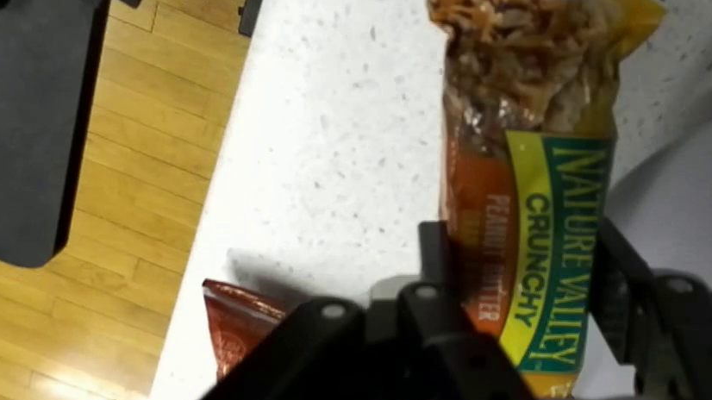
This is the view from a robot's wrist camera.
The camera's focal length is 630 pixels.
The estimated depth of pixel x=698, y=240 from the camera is 23.0 cm.
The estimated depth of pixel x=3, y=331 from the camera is 153.1 cm.
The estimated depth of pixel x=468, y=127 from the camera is 14.6 cm.
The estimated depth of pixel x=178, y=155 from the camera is 127.8 cm.
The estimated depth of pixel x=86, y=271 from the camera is 143.2 cm.
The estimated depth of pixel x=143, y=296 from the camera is 143.5 cm.
